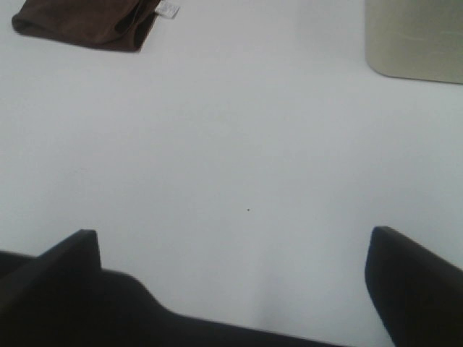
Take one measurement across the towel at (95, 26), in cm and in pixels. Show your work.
Real size: about 17.8 cm
Edges: (12, 26), (152, 26)
Apparent size = 152 - 12 = 140 px
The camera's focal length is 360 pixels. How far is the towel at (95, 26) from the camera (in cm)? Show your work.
Depth = focal length * real size / apparent size = 360 * 17.8 / 140 = 45.8 cm
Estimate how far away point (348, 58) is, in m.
0.441
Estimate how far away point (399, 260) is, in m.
0.100
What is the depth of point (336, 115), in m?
0.405
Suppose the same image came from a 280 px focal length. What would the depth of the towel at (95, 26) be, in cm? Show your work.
Depth = focal length * real size / apparent size = 280 * 17.8 / 140 = 35.6 cm
